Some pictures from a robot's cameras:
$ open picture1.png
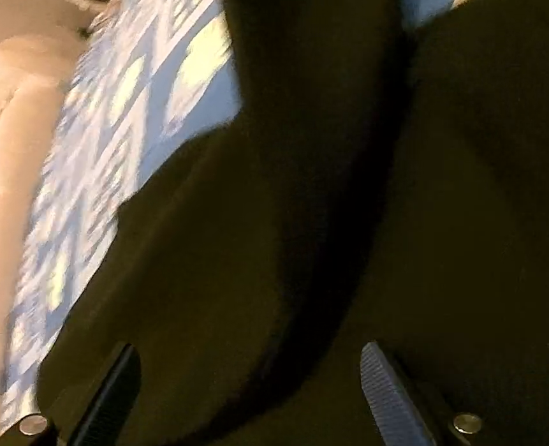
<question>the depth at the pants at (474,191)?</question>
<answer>Approximately 111 millimeters.</answer>
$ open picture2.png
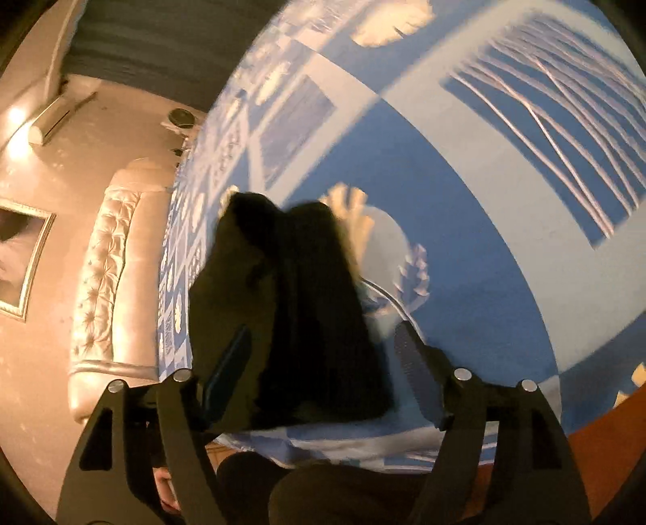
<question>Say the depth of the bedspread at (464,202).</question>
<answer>Approximately 126 millimeters.</answer>
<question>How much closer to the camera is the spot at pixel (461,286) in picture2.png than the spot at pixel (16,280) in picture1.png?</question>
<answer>858 millimeters.</answer>
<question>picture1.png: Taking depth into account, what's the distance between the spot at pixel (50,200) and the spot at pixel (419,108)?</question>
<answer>Approximately 1011 millimeters.</answer>
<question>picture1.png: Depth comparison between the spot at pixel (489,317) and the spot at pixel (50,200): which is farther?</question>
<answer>The spot at pixel (50,200).</answer>
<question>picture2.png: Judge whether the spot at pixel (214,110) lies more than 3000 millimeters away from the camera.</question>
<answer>No.</answer>
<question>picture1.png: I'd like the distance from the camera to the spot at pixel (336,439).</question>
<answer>Approximately 117 millimeters.</answer>
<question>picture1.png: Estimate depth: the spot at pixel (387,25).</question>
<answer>Approximately 141 millimeters.</answer>
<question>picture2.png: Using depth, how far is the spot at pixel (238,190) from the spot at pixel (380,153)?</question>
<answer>Approximately 308 millimeters.</answer>
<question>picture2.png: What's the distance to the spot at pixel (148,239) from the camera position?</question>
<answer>Approximately 1229 millimeters.</answer>
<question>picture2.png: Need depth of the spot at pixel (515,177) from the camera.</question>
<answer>Approximately 102 millimeters.</answer>
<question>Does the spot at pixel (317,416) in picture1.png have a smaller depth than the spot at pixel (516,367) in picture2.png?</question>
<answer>No.</answer>
